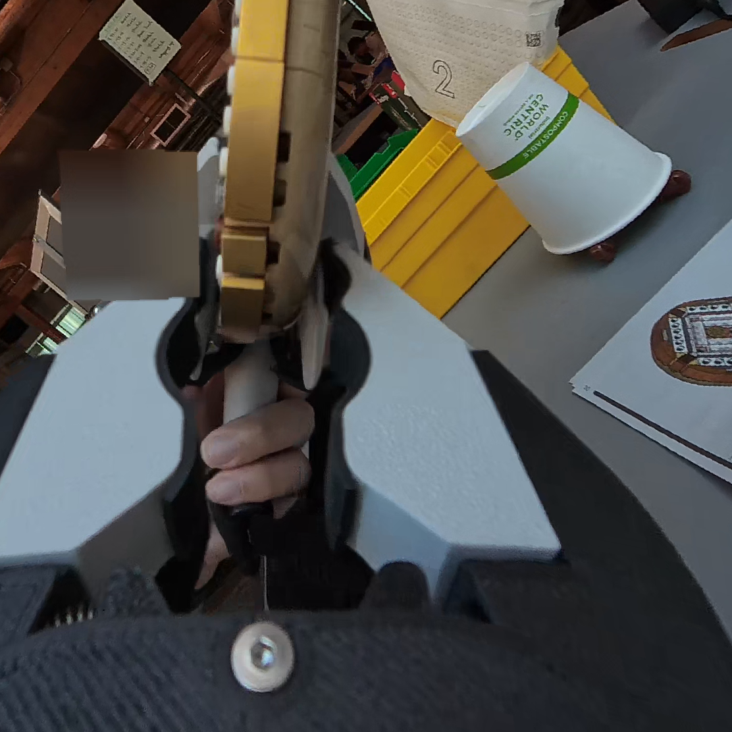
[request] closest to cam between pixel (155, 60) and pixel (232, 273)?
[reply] pixel (232, 273)
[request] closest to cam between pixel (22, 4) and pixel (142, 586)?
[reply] pixel (142, 586)
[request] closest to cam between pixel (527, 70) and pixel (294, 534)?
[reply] pixel (294, 534)
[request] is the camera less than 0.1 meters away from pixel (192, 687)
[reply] yes
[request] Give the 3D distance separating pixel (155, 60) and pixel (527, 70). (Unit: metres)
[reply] 2.476 meters
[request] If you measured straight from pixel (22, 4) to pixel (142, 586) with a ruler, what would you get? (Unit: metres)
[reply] 5.532 meters
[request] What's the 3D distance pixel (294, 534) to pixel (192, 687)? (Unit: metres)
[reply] 0.175 meters
